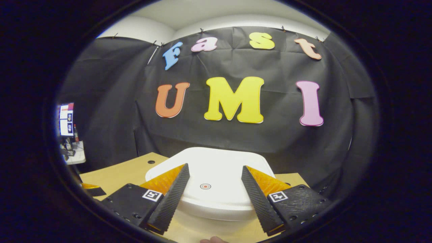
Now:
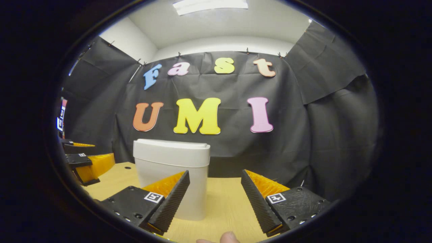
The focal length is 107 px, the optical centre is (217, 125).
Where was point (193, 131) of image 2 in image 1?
[229, 117]
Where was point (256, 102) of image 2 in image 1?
[307, 87]
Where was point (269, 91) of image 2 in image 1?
[318, 77]
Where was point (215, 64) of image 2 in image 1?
[250, 39]
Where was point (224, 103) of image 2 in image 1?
[267, 84]
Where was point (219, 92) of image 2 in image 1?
[260, 70]
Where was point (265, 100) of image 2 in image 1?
[316, 85]
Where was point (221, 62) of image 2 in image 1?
[257, 37]
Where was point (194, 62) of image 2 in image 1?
[223, 37]
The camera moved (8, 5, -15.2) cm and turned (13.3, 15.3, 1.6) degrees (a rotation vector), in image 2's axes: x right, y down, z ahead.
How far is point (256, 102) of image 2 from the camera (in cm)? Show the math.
In image 1: (307, 87)
Lens distortion: too large to triangulate
Depth: about 72.8 cm
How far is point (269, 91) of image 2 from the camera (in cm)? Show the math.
In image 1: (318, 77)
Lens distortion: too large to triangulate
Depth: about 72.0 cm
